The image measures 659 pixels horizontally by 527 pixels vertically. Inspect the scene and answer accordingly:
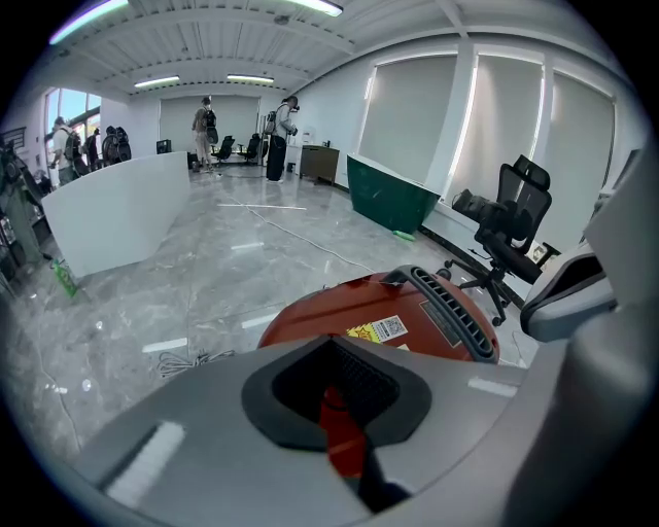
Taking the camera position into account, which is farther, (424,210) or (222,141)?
(222,141)

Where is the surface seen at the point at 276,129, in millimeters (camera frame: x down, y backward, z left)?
(-2191, -2008, 888)

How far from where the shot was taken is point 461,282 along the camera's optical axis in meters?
1.06

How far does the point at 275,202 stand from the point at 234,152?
17.526 feet

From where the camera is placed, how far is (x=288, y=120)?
2.00 metres

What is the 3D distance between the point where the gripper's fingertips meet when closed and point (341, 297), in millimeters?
50

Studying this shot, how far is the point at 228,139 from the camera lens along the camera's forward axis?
3911 millimetres

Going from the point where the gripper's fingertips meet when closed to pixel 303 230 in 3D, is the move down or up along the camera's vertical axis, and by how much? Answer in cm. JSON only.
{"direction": "up", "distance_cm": 30.7}

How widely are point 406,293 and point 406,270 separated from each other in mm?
38

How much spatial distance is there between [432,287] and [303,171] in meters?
3.89

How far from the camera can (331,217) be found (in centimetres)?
154.2

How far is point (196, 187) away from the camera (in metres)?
1.82

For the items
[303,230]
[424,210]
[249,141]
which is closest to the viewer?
[303,230]

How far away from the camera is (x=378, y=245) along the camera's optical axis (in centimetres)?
123.8

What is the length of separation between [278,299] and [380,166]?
2.22 meters

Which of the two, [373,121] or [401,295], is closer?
[401,295]

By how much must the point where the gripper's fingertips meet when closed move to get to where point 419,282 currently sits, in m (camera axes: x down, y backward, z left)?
(-0.034, -0.019, -0.073)

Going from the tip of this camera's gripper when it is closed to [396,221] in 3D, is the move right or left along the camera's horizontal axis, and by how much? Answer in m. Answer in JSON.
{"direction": "right", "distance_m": 0.700}

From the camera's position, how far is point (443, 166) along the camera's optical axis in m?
1.43

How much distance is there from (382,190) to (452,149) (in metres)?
1.06

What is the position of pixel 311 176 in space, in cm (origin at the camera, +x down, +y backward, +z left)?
(-186.3, -310.6, 41.3)

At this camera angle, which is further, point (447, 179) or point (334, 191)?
point (334, 191)

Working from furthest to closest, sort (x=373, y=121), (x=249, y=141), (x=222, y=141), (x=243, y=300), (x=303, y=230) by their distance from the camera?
(x=249, y=141) > (x=222, y=141) > (x=373, y=121) > (x=303, y=230) > (x=243, y=300)

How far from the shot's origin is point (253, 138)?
4400mm

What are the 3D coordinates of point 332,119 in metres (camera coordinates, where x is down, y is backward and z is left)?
(-3.160, -2.720, -0.036)

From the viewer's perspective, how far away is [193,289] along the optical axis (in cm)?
56.1

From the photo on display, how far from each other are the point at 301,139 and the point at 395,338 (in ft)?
16.37
